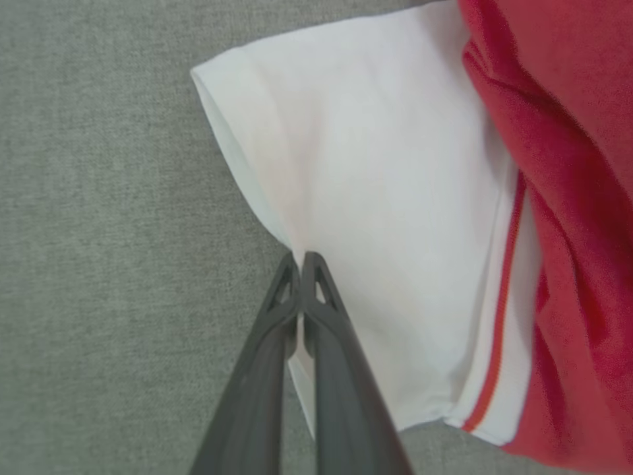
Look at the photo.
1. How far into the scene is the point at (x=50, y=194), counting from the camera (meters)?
Roughly 0.090 meters from the viewpoint.
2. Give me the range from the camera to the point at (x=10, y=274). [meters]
Its depth is about 0.088 meters.
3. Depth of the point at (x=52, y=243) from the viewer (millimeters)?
Depth: 89 millimeters.
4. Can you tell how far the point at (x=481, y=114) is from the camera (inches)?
It's roughly 4.1 inches from the lens.
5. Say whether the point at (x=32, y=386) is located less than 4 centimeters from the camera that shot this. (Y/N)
N.
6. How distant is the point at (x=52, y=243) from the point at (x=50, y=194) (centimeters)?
The distance is about 1.5 centimeters.
